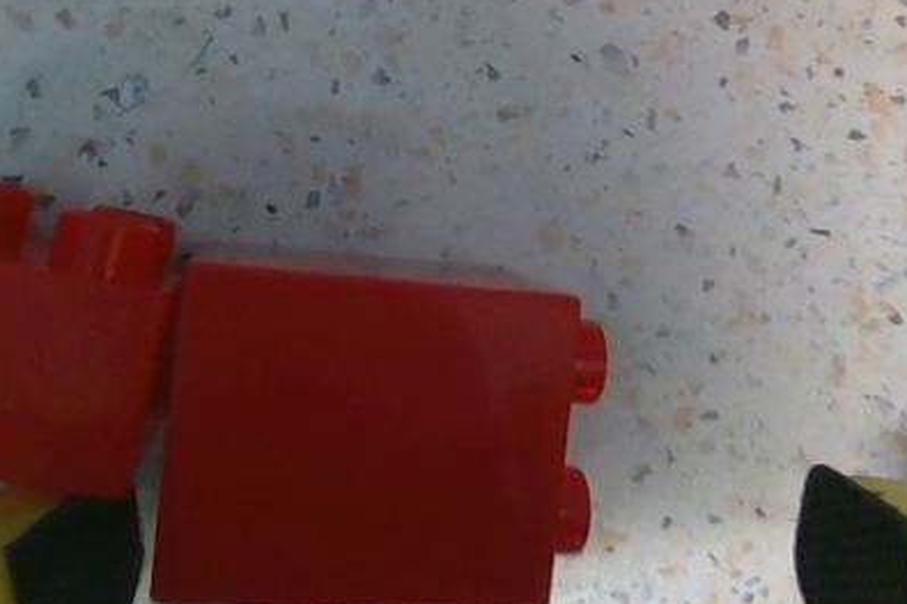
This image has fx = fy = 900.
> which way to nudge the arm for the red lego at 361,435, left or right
For the red lego at 361,435, it's left.
